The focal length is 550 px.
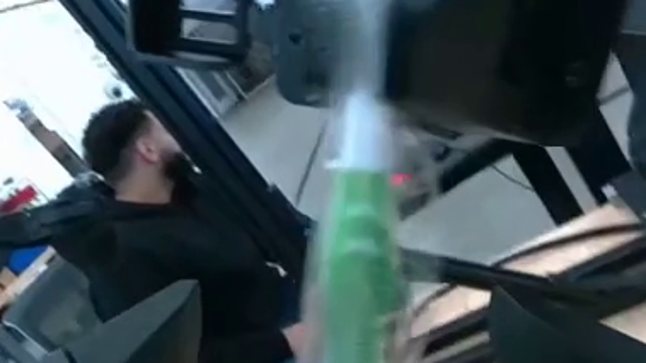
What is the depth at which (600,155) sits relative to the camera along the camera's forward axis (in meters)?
0.927

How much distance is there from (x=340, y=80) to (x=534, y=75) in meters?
0.063

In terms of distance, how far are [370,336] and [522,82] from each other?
6.2 centimetres

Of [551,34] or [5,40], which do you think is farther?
[5,40]

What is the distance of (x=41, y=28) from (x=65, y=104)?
58.0 cm

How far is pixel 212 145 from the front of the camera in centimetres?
52.5

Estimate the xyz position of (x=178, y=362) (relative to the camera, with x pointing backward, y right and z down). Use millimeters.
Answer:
(-88, -24, 30)

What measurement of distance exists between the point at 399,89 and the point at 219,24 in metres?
0.111

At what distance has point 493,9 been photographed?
0.091m

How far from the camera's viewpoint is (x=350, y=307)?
8.7 centimetres

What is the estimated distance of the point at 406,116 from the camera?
7.7 cm

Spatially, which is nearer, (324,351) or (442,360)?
(324,351)

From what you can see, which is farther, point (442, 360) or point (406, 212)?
point (442, 360)

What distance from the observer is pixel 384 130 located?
2.97 inches

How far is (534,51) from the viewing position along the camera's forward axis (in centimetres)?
11.7

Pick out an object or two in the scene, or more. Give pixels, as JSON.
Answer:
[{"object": "person", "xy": [144, 251]}]

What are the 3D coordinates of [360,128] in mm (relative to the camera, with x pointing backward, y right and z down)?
(-75, 5, -7)

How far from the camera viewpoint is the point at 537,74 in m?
0.119
